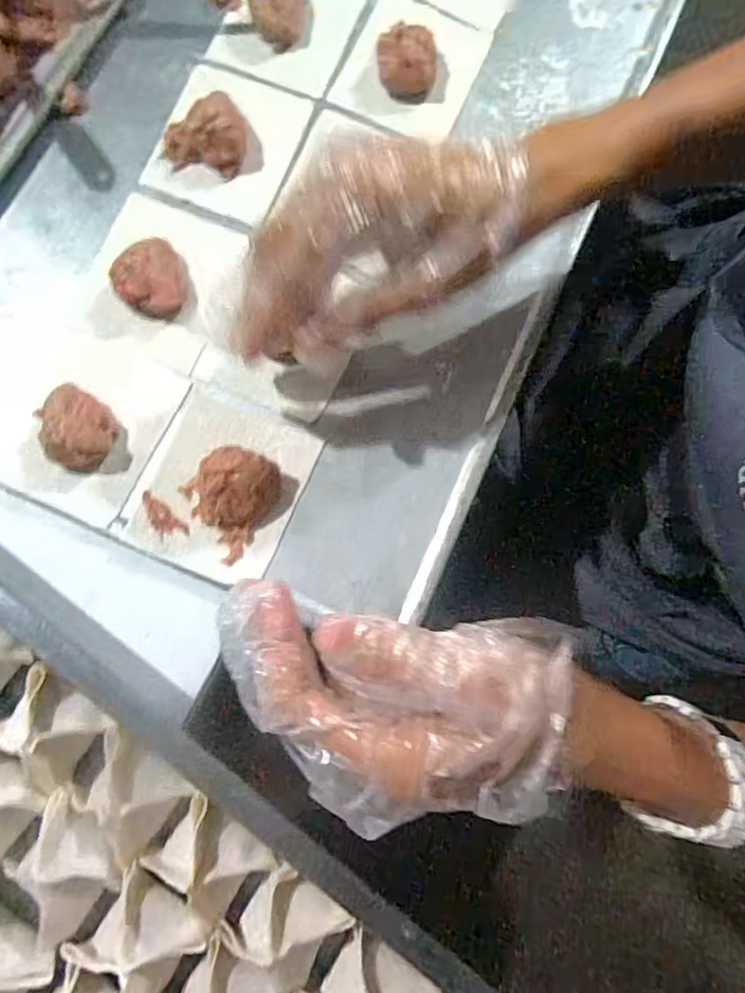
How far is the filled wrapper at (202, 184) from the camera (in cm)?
33.6
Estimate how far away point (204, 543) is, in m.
0.283
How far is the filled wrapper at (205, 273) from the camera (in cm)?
31.6
